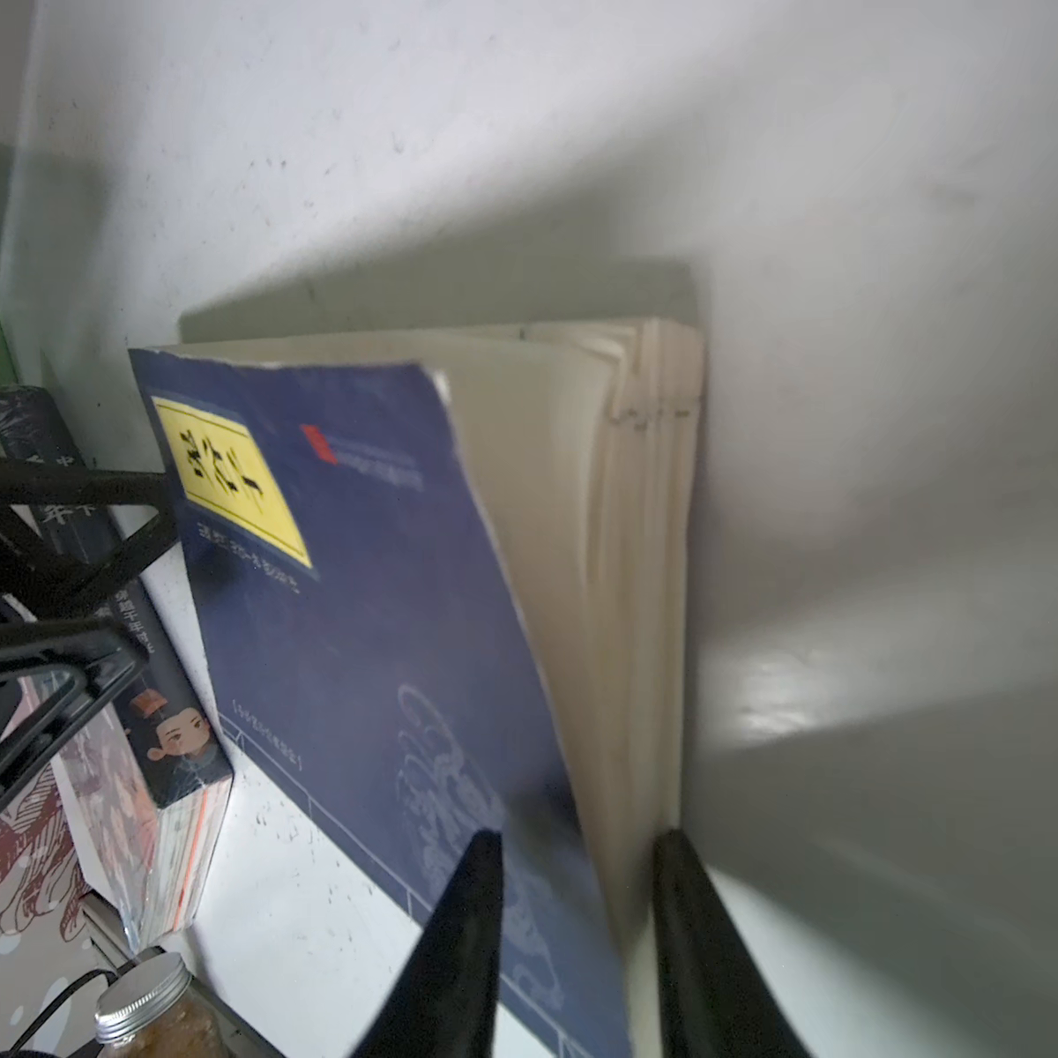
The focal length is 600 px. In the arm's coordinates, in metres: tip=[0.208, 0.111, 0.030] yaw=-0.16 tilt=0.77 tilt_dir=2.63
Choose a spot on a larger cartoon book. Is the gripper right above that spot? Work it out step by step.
Larger cartoon book: pixel (458, 619)
Spot straight below the gripper: (569, 859)
Offset right in the image: about -0.015 m
Offset up in the image: about 0.037 m
Image right, in the arm's axes = (cos(yaw), sin(yaw)) = (cos(-0.16), sin(-0.16)) = (0.987, -0.159)
Image up, in the arm's axes = (-sin(yaw), cos(yaw)) = (0.159, 0.987)
Move = offset right * image right + offset up * image up = -0.015 * (0.987, -0.159) + 0.037 * (0.159, 0.987) = (-0.009, 0.039) m
Target = tip + move = (0.208, 0.111) + (-0.009, 0.039) = (0.199, 0.150) m
Distance to move = sqrt((-0.009)^2 + 0.039^2) = 0.040 m
Lined up (within 0.02 m)? 0.040 >= 0.02, so no
